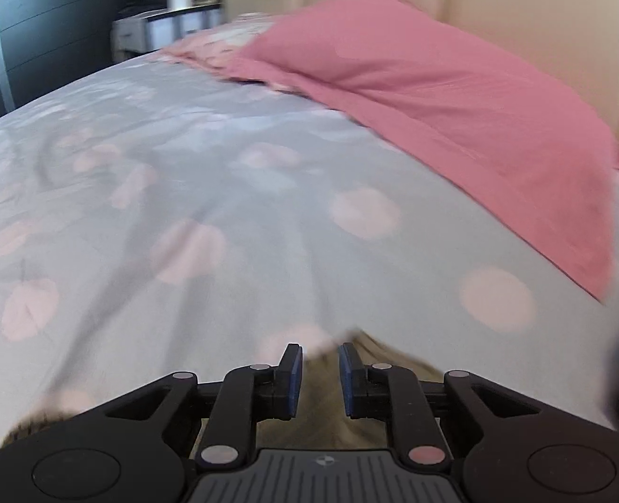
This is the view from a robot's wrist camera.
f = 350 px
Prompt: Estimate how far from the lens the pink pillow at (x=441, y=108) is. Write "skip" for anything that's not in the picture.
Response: 42.7 cm

